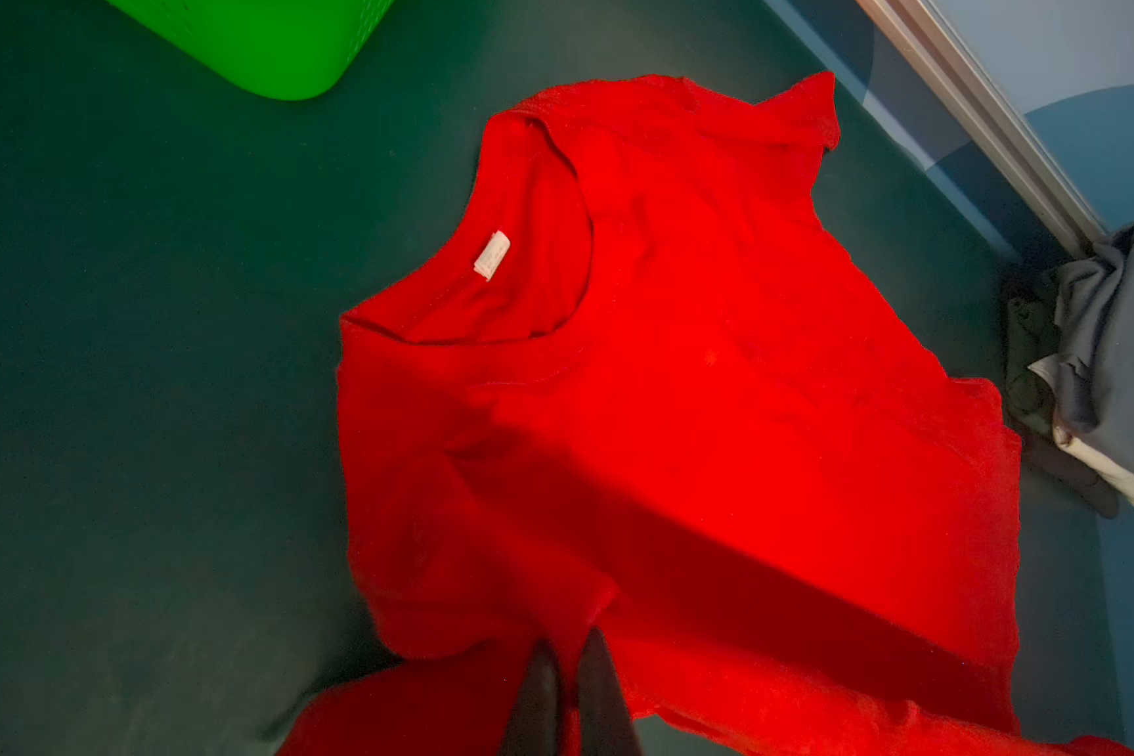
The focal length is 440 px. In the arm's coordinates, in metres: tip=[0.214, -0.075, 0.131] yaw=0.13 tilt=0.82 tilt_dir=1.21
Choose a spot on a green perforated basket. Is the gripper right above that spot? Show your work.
Green perforated basket: pixel (278, 26)
Going straight down, the gripper lands at: (440, 556)
Gap right in the image ≈ -0.080 m
Gap up in the image ≈ 0.187 m
Image right, in the arm's axes = (cos(yaw), sin(yaw)) = (cos(0.13), sin(0.13)) = (0.992, 0.130)
Image up, in the arm's axes = (-sin(yaw), cos(yaw)) = (-0.130, 0.992)
Move = gap right × image right + gap up × image up = -0.080 × (0.992, 0.130) + 0.187 × (-0.130, 0.992) = (-0.104, 0.175) m
New position = tip + move = (0.214, -0.075) + (-0.104, 0.175) = (0.110, 0.100) m
Length of the move = √((-0.104)² + 0.175²) = 0.204 m
Lined up (within 0.02 m)? 0.204 ≥ 0.02, so no
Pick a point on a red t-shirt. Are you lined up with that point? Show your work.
Red t-shirt: pixel (659, 437)
Going straight down, the gripper lands at: (440, 556)
Gap right in the image ≈ 0.119 m
Gap up in the image ≈ 0.053 m
Image right, in the arm's axes = (cos(yaw), sin(yaw)) = (cos(0.13), sin(0.13)) = (0.992, 0.130)
Image up, in the arm's axes = (-sin(yaw), cos(yaw)) = (-0.130, 0.992)
Move = gap right × image right + gap up × image up = 0.119 × (0.992, 0.130) + 0.053 × (-0.130, 0.992) = (0.111, 0.068) m
New position = tip + move = (0.214, -0.075) + (0.111, 0.068) = (0.325, -0.007) m
Length of the move = √(0.111² + 0.068²) = 0.130 m
Lined up (within 0.02 m)? 0.130 ≥ 0.02, so no
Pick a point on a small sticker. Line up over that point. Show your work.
Small sticker: pixel (493, 253)
Going straight down, the gripper lands at: (440, 556)
Gap right in the image ≈ 0.018 m
Gap up in the image ≈ 0.140 m
Image right, in the arm's axes = (cos(yaw), sin(yaw)) = (cos(0.13), sin(0.13)) = (0.992, 0.130)
Image up, in the arm's axes = (-sin(yaw), cos(yaw)) = (-0.130, 0.992)
Move = gap right × image right + gap up × image up = 0.018 × (0.992, 0.130) + 0.140 × (-0.130, 0.992) = (0.000, 0.141) m
New position = tip + move = (0.214, -0.075) + (0.000, 0.141) = (0.214, 0.066) m
Length of the move = √(0.000² + 0.141²) = 0.141 m
Lined up to begin with (within 0.02 m)? 0.141 ≥ 0.02, so no
